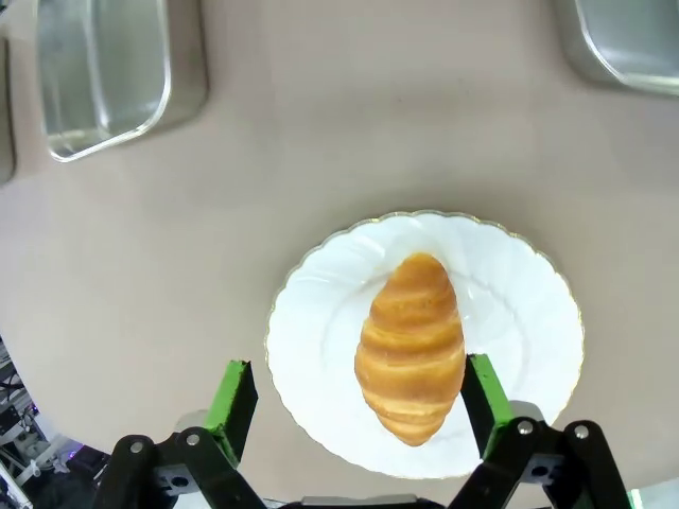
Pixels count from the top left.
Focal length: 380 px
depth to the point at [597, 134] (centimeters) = 18.2
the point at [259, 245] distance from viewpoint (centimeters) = 25.7
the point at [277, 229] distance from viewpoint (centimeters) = 25.0
